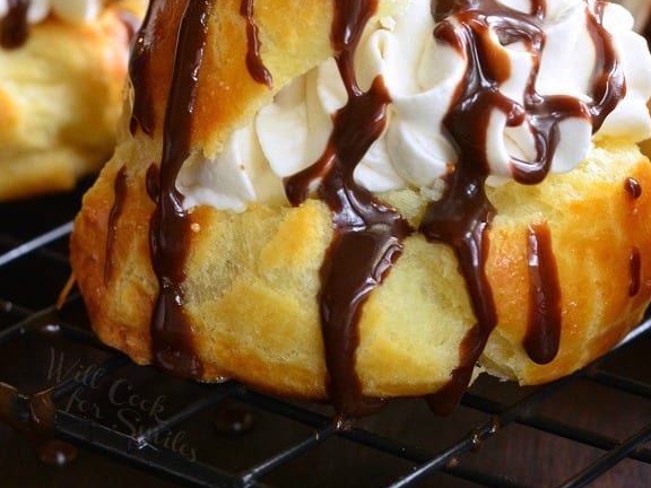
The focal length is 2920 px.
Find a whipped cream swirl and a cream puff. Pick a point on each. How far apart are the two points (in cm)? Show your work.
Whipped cream swirl: pixel (433, 95), depth ≈ 36.1 cm
Cream puff: pixel (370, 141), depth ≈ 36.3 cm
Gap across the image ≈ 1.0 cm
Depth gap = 36.3 − 36.1 = 0.2 cm
Total distance = √(gap across the image² + depth gap²) = √(1.0² + 0.2²) = 1.0 cm
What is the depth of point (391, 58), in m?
0.365
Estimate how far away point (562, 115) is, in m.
0.368
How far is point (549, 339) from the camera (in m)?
0.366
